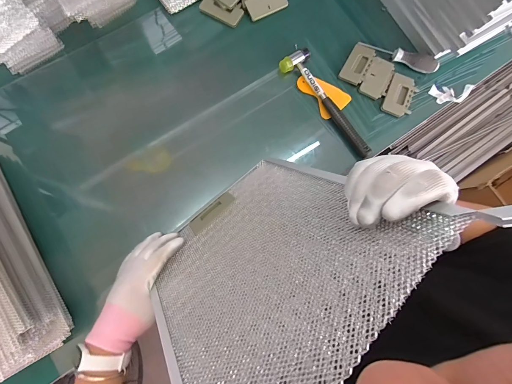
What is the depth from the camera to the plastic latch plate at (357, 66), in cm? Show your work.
Opposite edges: (367, 45), (347, 82)
Actual size across the view ≈ 8.4 cm
Size in pixels = sqrt((367 - 347)^2 + (82 - 45)^2) = 42 px
Focal length ≈ 270 px
Distance = focal length * actual size / size in pixels = 270 * 8.4 / 42 = 54.0 cm
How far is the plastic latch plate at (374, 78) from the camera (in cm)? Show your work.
Opposite edges: (385, 60), (368, 97)
Actual size across the view ≈ 8.1 cm
Size in pixels = sqrt((385 - 368)^2 + (97 - 60)^2) = 41 px
Distance = focal length * actual size / size in pixels = 270 * 8.1 / 41 = 53.3 cm
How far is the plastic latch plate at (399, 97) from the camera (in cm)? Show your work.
Opposite edges: (407, 76), (393, 116)
Actual size across the view ≈ 8.3 cm
Size in pixels = sqrt((407 - 393)^2 + (116 - 76)^2) = 42 px
Distance = focal length * actual size / size in pixels = 270 * 8.3 / 42 = 53.4 cm
